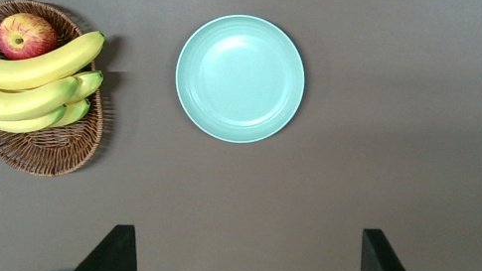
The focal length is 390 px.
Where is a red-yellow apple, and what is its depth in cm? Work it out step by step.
Position in the image: (26, 36)
Edges: (21, 13), (30, 57)
Span in the image = sqrt((30 - 21)^2 + (57 - 13)^2) = 45 px
Actual span ≈ 6.2 cm
Distance from the camera = focal length * actual span / span in the image = 390 * 6.2 / 45 = 53.7 cm
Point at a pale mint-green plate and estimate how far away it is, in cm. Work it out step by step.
Position in the image: (241, 75)
Edges: (176, 78), (303, 78)
Span in the image = 303 - 176 = 127 px
Actual span ≈ 19.7 cm
Distance from the camera = focal length * actual span / span in the image = 390 * 19.7 / 127 = 60.5 cm
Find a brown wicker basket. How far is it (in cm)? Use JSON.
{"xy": [50, 151], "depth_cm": 63.8}
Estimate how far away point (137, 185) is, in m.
0.66
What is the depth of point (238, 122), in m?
0.62
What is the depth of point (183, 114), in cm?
63.1
